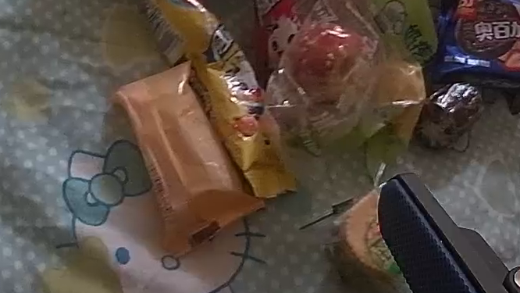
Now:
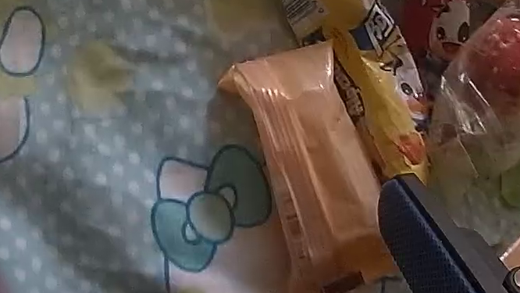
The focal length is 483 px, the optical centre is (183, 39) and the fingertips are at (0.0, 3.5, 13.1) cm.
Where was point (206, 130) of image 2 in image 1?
[102, 131]
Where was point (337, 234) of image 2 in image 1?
[190, 189]
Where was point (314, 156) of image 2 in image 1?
[169, 136]
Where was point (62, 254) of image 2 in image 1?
[4, 219]
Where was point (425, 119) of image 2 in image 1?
[258, 106]
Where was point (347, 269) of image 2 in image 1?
[206, 219]
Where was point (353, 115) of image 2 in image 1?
[206, 110]
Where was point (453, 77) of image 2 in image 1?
[277, 73]
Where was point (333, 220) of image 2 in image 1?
[186, 180]
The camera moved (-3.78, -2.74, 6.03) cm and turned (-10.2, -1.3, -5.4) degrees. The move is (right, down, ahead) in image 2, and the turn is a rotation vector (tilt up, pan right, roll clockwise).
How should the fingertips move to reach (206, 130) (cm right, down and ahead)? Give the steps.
Same point in image 1: (102, 131)
Lens distortion: small
With the camera's turn undone = (102, 131) rotated by (10.2, 1.3, 5.4) degrees = (110, 37)
Shift in x = 110 - 206 = -96 px
Pixels from centre = 110 - 183 = -73 px
Depth = (focal length * move right - pixels from centre * move ahead) / shift = (483 * (-3.78) - (-73) * 6.03) / (-96) = (-1825.74 - (-440.19)) / (-96) = -1385.55 / (-96) = 14.4 cm
Right of the camera = (x - centre x) * depth / focal length = (206 - 183) * 14.4 / 483 = 0.7 cm
Down from the camera = (y - centre y) * depth / focal length = (130 - 39) * 14.4 / 483 = 2.7 cm
Offset = (right, down, depth) - fingertips = (0.7, 2.7, 14.4) - (0.0, 3.5, 13.1) = (0.7, -0.8, 1.3) cm
Would the fingertips close on that exact spot? no
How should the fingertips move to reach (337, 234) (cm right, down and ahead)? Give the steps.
Same point in image 1: (190, 189)
Lens distortion: too large to triangulate
Depth by eye: about 11.5 cm
Right of the camera: about 4.0 cm
Down from the camera: about 5.1 cm
Offset = (right, down, depth) - fingertips = (4.0, 5.1, 11.5) - (0.0, 3.5, 13.1) = (4.0, 1.6, -1.6) cm
Would the fingertips close on that exact spot? maybe
